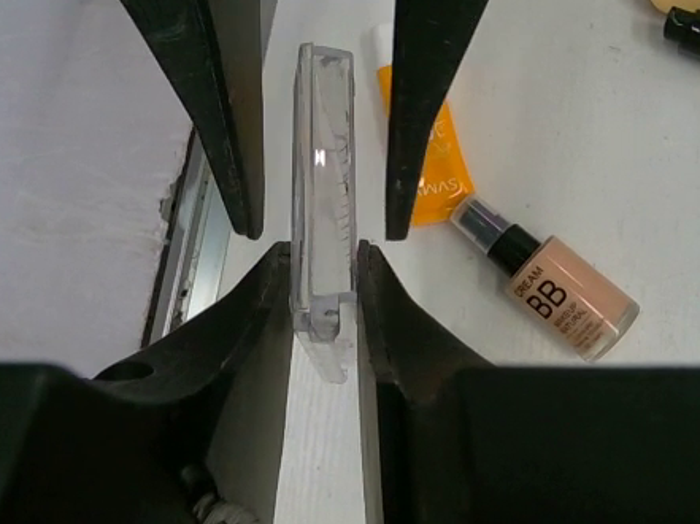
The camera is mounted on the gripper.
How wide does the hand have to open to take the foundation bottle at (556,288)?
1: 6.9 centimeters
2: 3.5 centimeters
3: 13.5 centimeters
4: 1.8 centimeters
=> 2
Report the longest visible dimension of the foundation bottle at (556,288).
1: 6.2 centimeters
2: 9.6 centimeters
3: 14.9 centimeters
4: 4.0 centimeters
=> 2
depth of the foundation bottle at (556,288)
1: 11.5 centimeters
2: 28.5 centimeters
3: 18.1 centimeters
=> 2
